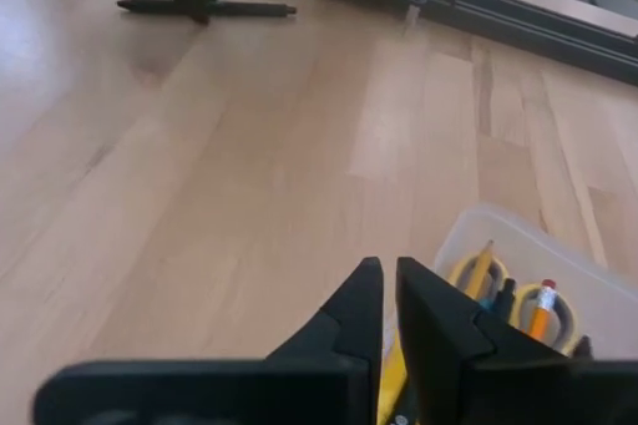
[request] how far forward along the approach axis is the orange pencil at pixel (x=547, y=297) relative to the finger tips
1) 3.5 cm 2) 5.6 cm 3) 9.2 cm
[reply] 3) 9.2 cm
[request] Aligning with the orange pencil at pixel (x=547, y=297). Lateral correction? Vertical correction?
1) 9.4 cm right, 6.3 cm up 2) 9.4 cm left, 6.3 cm up 3) 9.4 cm right, 6.3 cm down 4) 9.4 cm left, 6.3 cm down
[reply] 3) 9.4 cm right, 6.3 cm down
